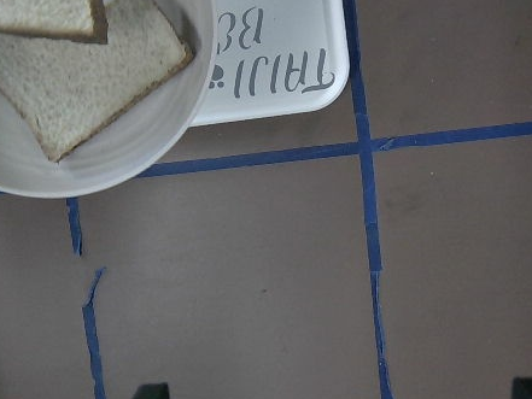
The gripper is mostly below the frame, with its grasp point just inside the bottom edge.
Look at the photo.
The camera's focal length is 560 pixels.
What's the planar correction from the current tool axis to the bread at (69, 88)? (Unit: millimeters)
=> 139 mm left, 98 mm up.
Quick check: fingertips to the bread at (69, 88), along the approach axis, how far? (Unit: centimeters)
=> 16.5 cm forward.
